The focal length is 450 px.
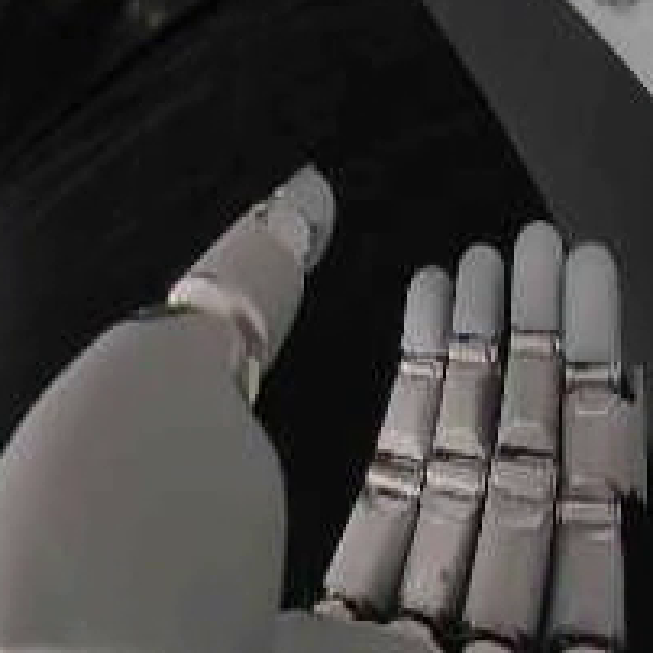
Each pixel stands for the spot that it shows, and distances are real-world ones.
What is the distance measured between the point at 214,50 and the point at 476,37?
977mm

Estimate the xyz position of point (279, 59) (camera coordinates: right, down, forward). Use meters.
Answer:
(-0.113, -0.542, 1.038)

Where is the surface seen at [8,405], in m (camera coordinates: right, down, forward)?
(-0.853, 0.159, 0.979)

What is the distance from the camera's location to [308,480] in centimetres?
65.1

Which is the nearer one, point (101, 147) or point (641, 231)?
point (641, 231)

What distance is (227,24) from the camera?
1192 mm

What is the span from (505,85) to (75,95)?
4.986 feet

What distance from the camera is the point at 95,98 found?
1348 mm

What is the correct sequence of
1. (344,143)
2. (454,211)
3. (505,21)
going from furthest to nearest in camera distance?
1. (344,143)
2. (454,211)
3. (505,21)

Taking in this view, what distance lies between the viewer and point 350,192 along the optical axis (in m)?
0.815

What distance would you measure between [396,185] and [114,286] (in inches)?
26.04

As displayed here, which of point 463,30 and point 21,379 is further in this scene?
point 21,379

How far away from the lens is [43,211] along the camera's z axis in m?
1.220

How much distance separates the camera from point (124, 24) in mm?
1217

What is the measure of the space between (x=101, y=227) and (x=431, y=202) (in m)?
0.834

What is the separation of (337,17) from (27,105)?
115.3 centimetres

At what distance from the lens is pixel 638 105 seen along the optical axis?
199 mm

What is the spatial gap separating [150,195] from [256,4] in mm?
582

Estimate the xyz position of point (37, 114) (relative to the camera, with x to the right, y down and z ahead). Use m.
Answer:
(-1.062, -0.652, 1.354)

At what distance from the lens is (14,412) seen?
37.53 inches

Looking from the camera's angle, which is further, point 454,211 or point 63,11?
point 63,11

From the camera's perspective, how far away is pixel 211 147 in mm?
1003

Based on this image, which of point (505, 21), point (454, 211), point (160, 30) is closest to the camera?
point (505, 21)
